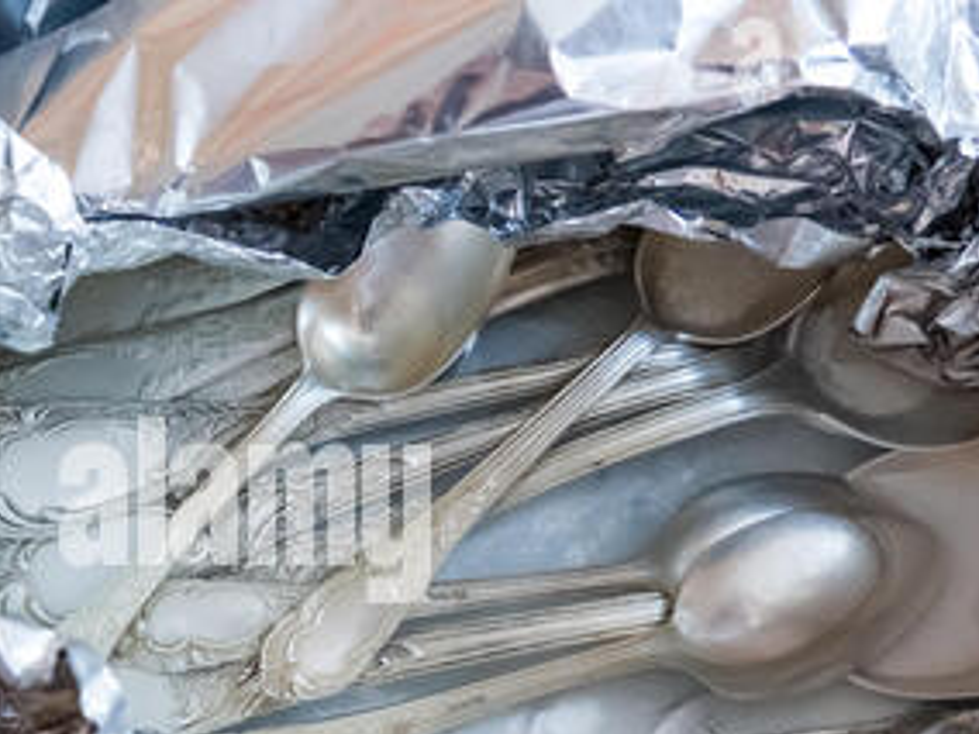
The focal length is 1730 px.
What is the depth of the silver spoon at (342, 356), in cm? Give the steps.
Edge pixels: (61, 628), (512, 246)
True span across the line of sight ≈ 17.8 cm
Span in the image = √((512 - 61)² + (628 - 246)²) = 591 px
Depth = focal length · true span / span in the image = 1730 · 17.8 / 591 = 52.1 cm
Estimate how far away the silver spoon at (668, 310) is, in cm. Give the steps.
Edge pixels: (258, 673), (762, 255)
True span across the line of sight ≈ 19.6 cm
Span in the image = √((762 - 258)² + (673 - 255)²) = 655 px
Depth = focal length · true span / span in the image = 1730 · 19.6 / 655 = 51.8 cm
